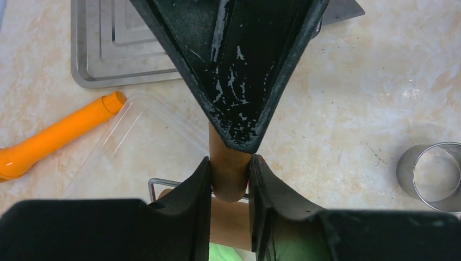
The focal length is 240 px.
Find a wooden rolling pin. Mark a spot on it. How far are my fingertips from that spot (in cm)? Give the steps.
Where the fingertips would meet: pixel (234, 161), depth ≈ 14.9 cm
Wooden rolling pin: pixel (229, 160), depth ≈ 12.0 cm
Ahead = object depth - fingertip depth = 12.0 - 14.9 = -2.9 cm
Right of the fingertips ≈ -0.2 cm
Down from the fingertips ≈ -0.4 cm
Straight-line distance = sqrt(ahead^2 + right^2 + down^2) = sqrt((-2.9)^2 + (-0.2)^2 + (-0.4)^2) = 2.9 cm
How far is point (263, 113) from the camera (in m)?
0.081
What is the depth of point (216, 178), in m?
0.129
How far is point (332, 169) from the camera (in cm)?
28.7
